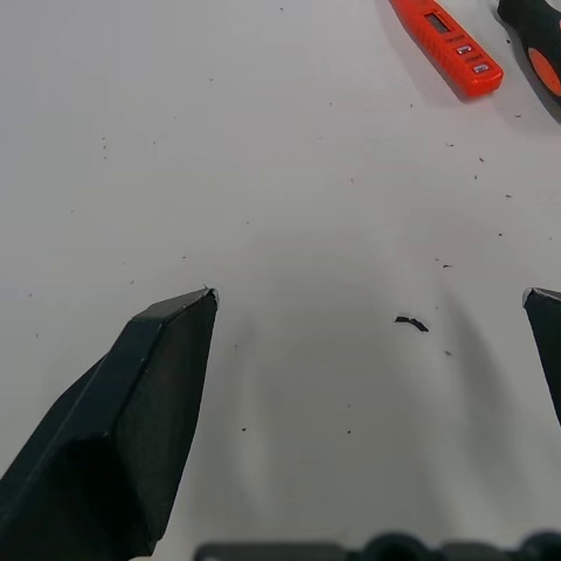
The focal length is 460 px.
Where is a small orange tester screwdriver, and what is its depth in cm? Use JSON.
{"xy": [445, 41], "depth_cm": 20.4}
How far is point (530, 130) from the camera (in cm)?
19.0
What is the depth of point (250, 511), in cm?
13.4
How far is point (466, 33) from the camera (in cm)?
20.5
